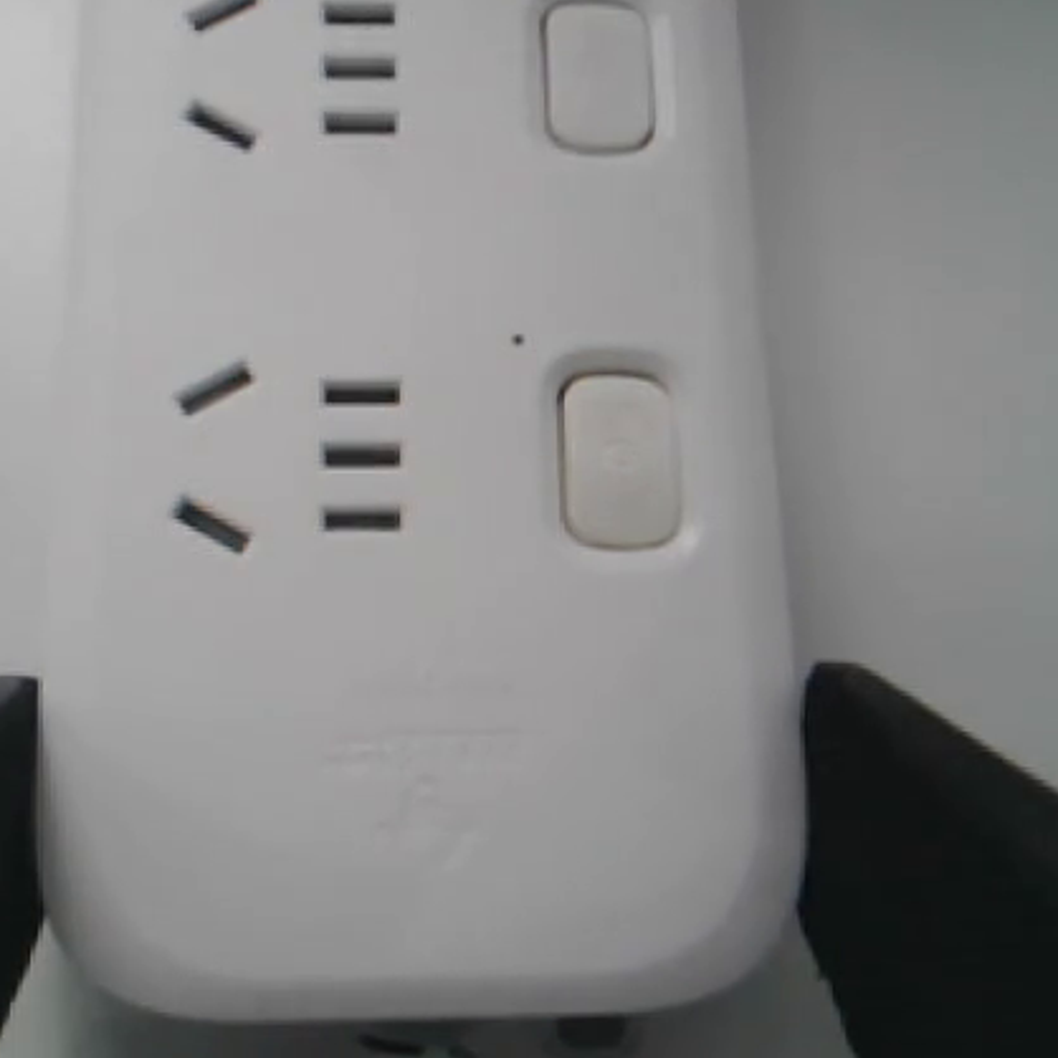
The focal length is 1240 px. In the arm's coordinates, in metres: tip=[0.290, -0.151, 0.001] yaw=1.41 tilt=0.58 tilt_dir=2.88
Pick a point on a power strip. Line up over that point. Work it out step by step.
Power strip: at (416, 692)
Going straight down, the gripper lands at: (427, 812)
Offset right in the picture ≈ -0.003 m
Offset up in the picture ≈ 0.011 m
Picture right, in the arm's axes = (cos(yaw), sin(yaw)) = (cos(1.41), sin(1.41)) = (0.160, 0.987)
Picture up, in the arm's axes = (-sin(yaw), cos(yaw)) = (-0.987, 0.160)
Move = offset right × picture right + offset up × picture up = -0.003 × (0.160, 0.987) + 0.011 × (-0.987, 0.160) = (-0.011, -0.001) m
Target = tip + move = (0.290, -0.151) + (-0.011, -0.001) = (0.279, -0.152) m
Distance to move = √((-0.011)² + (-0.001)²) = 0.011 m
Already lined up (within 0.02 m)? 0.011 < 0.02, so yes
